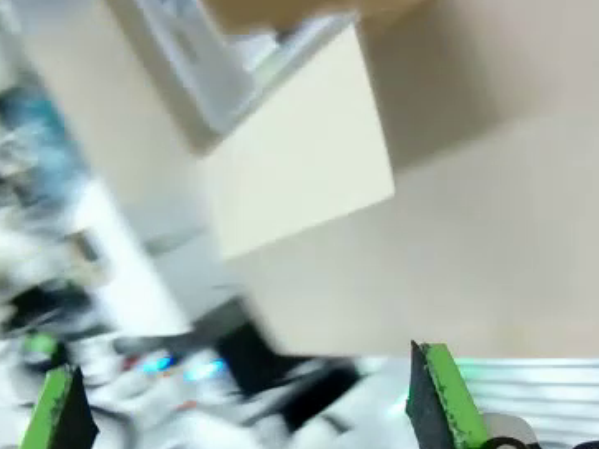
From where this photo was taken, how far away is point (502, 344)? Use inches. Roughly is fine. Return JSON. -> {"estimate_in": 23}
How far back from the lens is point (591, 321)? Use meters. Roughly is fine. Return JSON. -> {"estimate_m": 0.48}
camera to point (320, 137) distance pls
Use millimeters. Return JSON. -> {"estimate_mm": 502}
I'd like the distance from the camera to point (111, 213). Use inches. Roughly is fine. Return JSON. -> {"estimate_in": 73}
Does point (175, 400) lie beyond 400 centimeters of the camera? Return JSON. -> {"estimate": false}
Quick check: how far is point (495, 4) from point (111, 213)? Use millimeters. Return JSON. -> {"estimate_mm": 1632}
